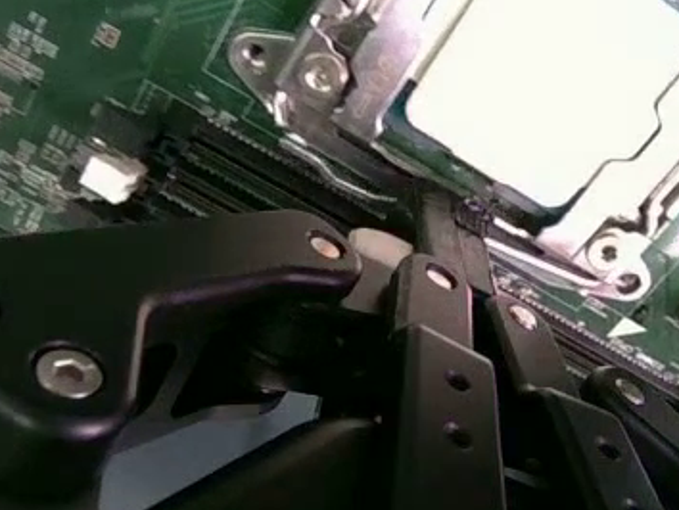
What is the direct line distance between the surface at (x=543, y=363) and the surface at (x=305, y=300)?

3.8 centimeters

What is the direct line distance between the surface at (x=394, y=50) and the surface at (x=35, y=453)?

9.6 centimeters

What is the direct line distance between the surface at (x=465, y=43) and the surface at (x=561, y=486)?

8.1 centimeters

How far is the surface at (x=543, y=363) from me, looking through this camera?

11.3 centimeters

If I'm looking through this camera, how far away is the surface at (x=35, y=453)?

6.7 centimeters

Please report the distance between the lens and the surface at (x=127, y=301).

8.3 centimeters

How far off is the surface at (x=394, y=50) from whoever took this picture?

13.8 centimeters

